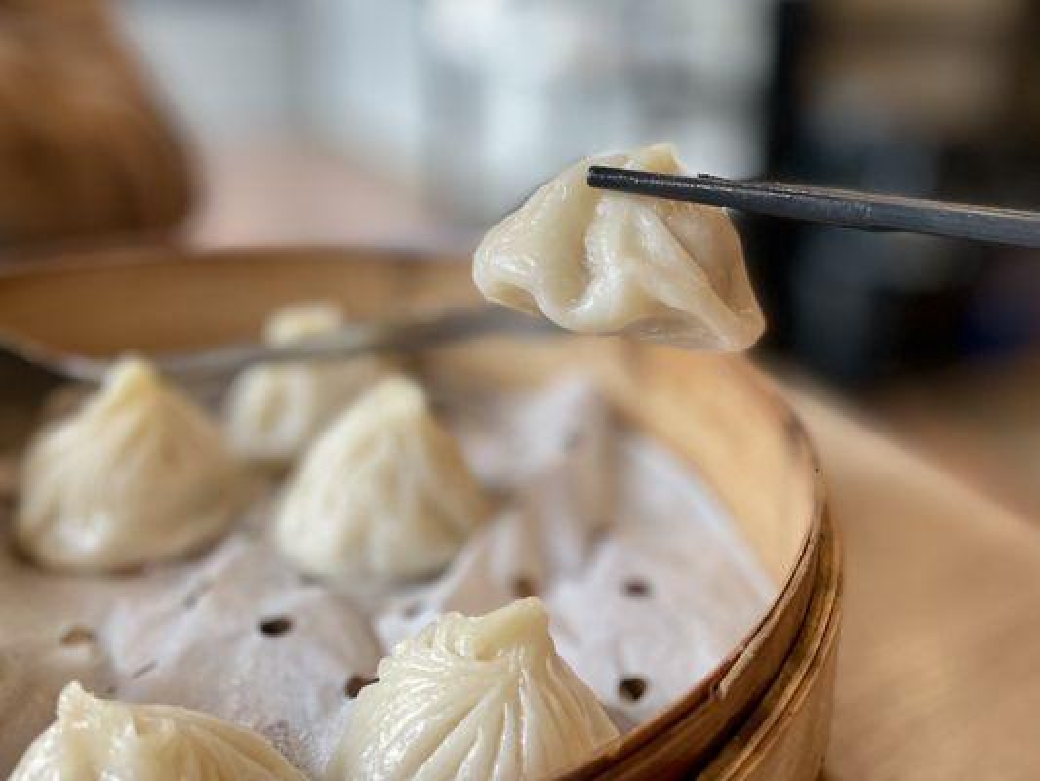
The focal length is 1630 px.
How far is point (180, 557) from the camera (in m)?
0.39
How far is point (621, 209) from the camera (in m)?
0.30
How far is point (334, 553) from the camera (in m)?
0.38
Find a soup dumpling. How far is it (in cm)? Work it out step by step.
Position in the image: (621, 262)
Endpoints: (488, 235), (750, 289)
Size in the image = √((750 − 488)² + (289 − 235)²) = 268 px
Physical size ≈ 4.9 cm
Depth = focal length × physical size / size in the image = 1630 × 4.9 / 268 = 29.8 cm
